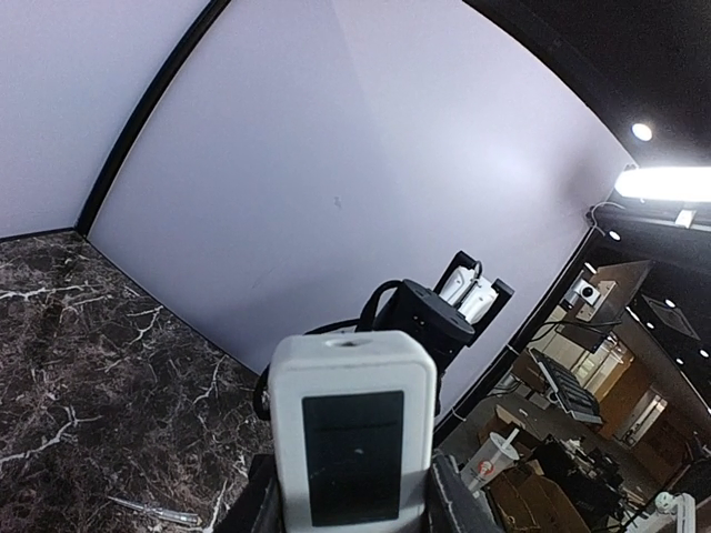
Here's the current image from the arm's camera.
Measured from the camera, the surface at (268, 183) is 0.780 m away.
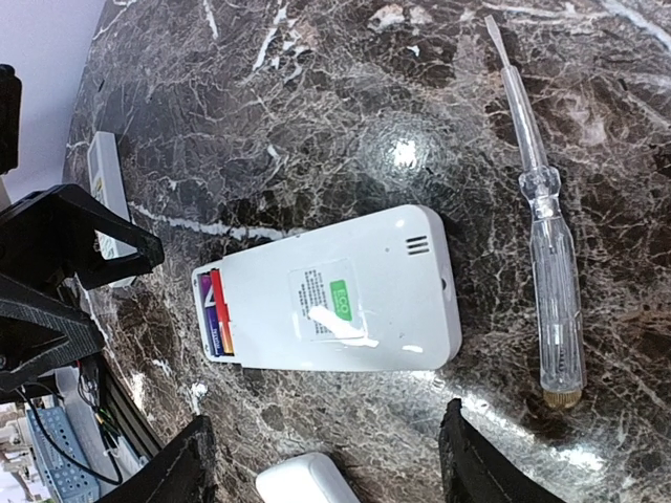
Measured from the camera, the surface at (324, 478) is 0.141 m away.
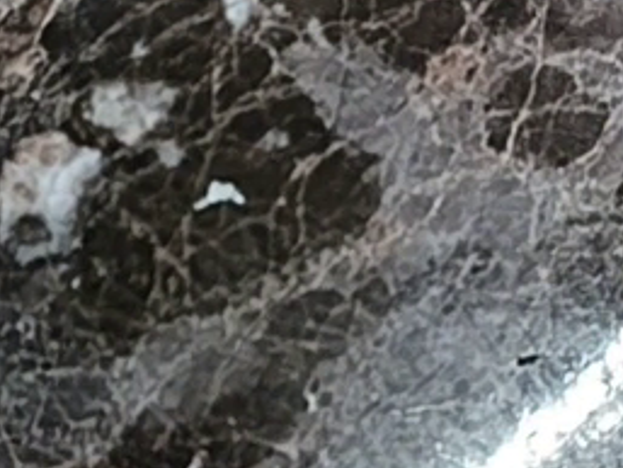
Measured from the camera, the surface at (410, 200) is 0.112 m away.
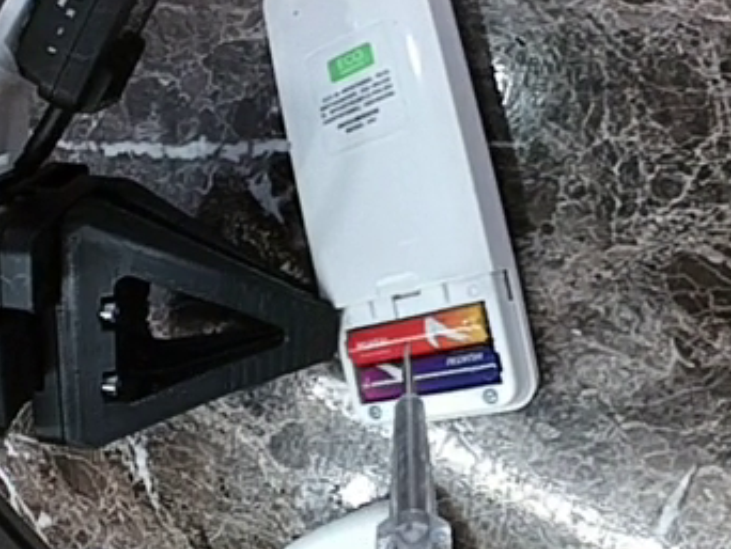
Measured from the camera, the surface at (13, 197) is 0.182 m away.
